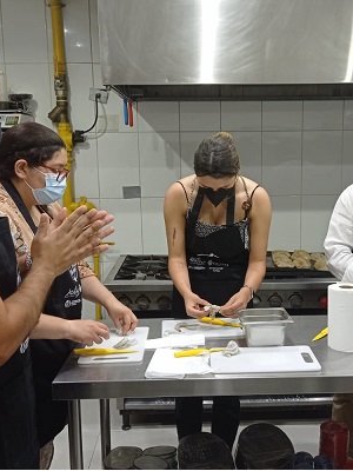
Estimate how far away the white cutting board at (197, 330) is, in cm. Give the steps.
Edge pixels: (161, 327), (243, 330)
Actual size ≈ 27.7 cm
Size in the image = √((243 − 161)² + (330 − 327)²) = 82 px
Focal length ≈ 500 px
Depth = focal length × actual size / size in the image = 500 × 27.7 / 82 = 168.9 cm
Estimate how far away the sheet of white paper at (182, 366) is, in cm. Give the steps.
Edge pixels: (145, 370), (211, 369)
Actual size ≈ 18.2 cm
Size in the image = √((211 − 145)² + (370 − 369)²) = 66 px
Depth = focal length × actual size / size in the image = 500 × 18.2 / 66 = 137.9 cm
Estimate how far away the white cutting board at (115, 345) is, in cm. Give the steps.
Edge pixels: (74, 354), (148, 334)
Actual size ≈ 22.5 cm
Size in the image = √((148 − 74)² + (354 − 334)²) = 77 px
Depth = focal length × actual size / size in the image = 500 × 22.5 / 77 = 146.1 cm
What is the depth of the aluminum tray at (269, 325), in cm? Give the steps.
Edge pixels: (239, 320), (293, 320)
Actual size ≈ 16.7 cm
Size in the image = 293 − 239 = 54 px
Depth = focal length × actual size / size in the image = 500 × 16.7 / 54 = 154.6 cm
